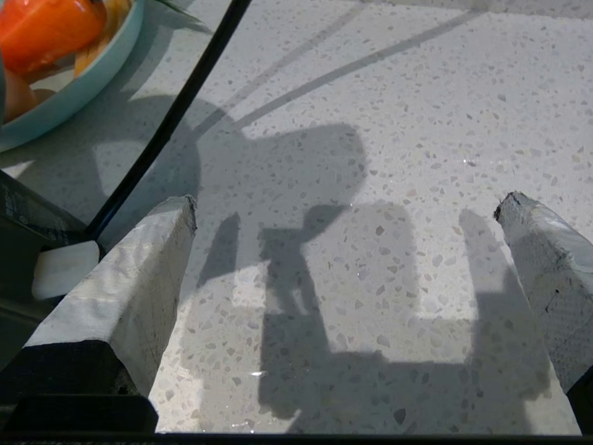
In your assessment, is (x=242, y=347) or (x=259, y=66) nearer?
(x=242, y=347)

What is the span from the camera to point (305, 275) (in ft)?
0.596

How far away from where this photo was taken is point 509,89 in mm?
203

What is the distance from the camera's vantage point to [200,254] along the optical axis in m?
0.197

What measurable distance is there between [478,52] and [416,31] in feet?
0.126

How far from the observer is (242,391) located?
0.165 meters

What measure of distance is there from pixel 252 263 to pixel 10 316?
9.3cm

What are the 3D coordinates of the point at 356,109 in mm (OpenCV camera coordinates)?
(33, -62, 219)

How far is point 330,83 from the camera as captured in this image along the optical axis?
0.762 feet

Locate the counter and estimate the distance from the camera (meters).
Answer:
(412,124), 0.206 meters

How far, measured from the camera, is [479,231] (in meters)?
0.172

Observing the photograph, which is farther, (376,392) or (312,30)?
(312,30)

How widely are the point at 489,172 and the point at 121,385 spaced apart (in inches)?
6.77

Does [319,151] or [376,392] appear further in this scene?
[319,151]

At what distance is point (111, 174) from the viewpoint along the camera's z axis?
0.238 meters

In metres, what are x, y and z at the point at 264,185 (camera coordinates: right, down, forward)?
(-0.017, -0.019, 0.208)

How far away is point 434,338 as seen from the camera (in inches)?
6.15

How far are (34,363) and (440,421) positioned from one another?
5.12 inches
